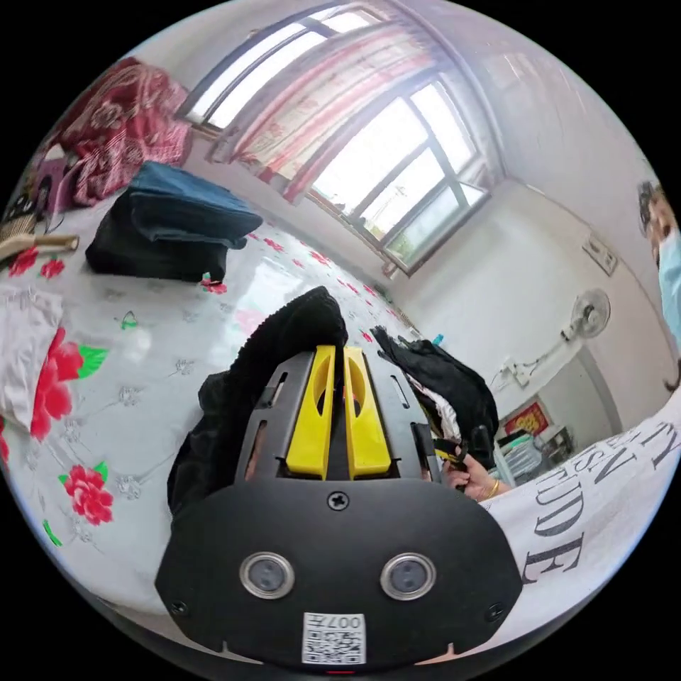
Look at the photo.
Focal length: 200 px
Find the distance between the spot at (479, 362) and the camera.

The camera is separated from the spot at (479, 362) by 209.5 cm.

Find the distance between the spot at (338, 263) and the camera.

The camera is separated from the spot at (338, 263) by 230.6 cm.

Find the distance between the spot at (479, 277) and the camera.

The camera is separated from the spot at (479, 277) by 213.1 cm.

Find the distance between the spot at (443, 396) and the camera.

The camera is separated from the spot at (443, 396) by 110.5 cm.

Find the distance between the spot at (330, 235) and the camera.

The camera is separated from the spot at (330, 235) by 210.7 cm.

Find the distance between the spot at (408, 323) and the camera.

The camera is separated from the spot at (408, 323) by 266.5 cm.

